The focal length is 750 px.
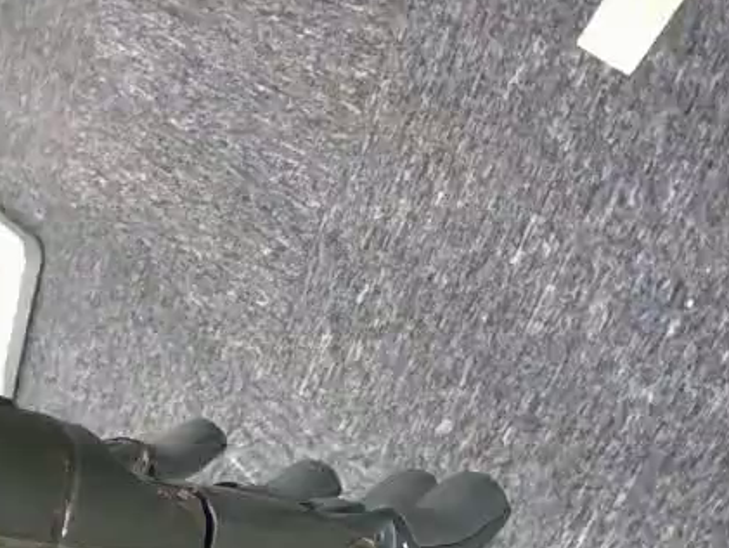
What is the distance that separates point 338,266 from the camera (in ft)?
2.553

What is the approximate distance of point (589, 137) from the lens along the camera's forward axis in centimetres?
63.5

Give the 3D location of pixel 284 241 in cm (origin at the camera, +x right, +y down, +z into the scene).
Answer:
(-8.8, -3.5, 81.6)

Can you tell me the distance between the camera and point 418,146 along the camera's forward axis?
0.724 m

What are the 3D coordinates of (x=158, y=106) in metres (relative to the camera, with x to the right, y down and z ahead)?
(-0.259, -0.209, 0.923)

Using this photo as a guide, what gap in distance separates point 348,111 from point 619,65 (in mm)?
264

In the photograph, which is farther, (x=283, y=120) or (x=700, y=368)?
(x=283, y=120)

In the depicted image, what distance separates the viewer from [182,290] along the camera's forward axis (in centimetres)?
90.8

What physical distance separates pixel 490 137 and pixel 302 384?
0.326m

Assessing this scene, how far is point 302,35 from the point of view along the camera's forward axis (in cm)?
79.7

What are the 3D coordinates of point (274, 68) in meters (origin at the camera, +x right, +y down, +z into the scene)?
(-0.100, -0.225, 0.818)

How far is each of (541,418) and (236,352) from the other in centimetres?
36.2

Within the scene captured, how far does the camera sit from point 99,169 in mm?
989

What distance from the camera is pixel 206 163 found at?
2.886 ft

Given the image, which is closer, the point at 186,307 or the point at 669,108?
the point at 669,108

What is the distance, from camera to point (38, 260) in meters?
1.075

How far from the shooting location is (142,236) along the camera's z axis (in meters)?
0.946

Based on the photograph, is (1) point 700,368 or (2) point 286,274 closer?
(1) point 700,368

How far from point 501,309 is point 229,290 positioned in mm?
333

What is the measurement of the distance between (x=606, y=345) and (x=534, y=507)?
15.9 cm

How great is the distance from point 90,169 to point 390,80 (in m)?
0.481
